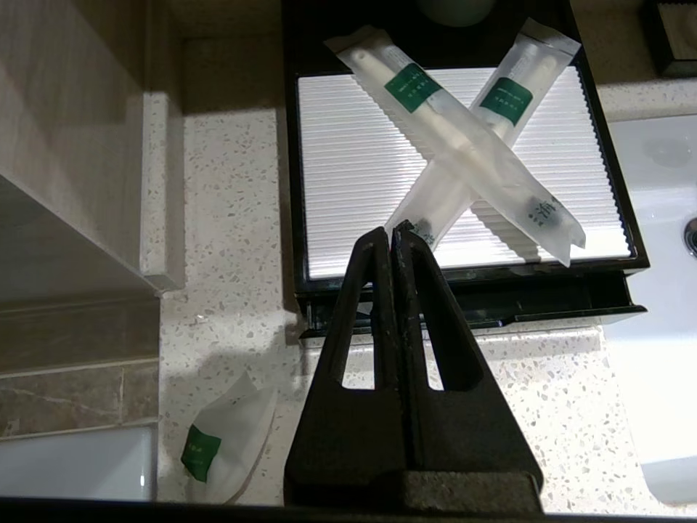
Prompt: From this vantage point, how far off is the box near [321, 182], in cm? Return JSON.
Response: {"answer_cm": 30.2}

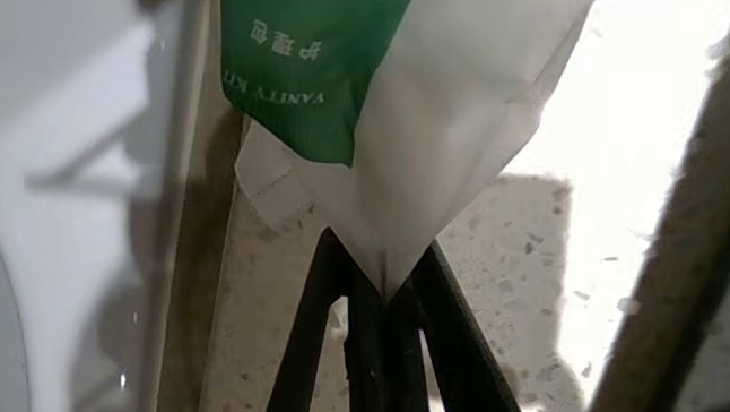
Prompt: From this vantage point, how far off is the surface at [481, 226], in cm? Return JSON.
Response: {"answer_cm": 16.9}

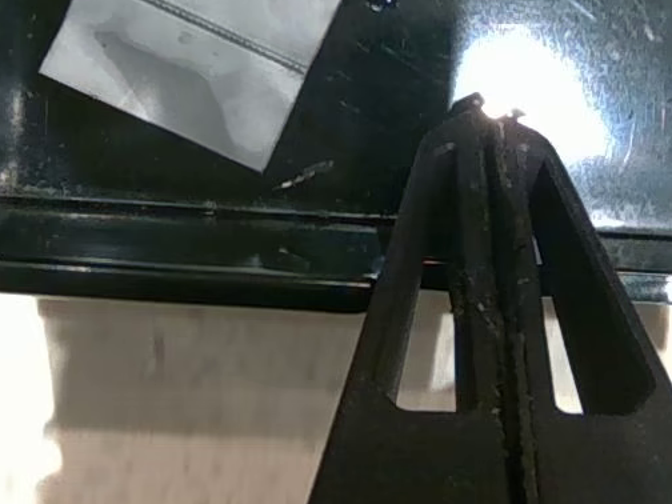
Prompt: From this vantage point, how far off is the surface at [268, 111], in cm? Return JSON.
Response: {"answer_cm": 14.3}

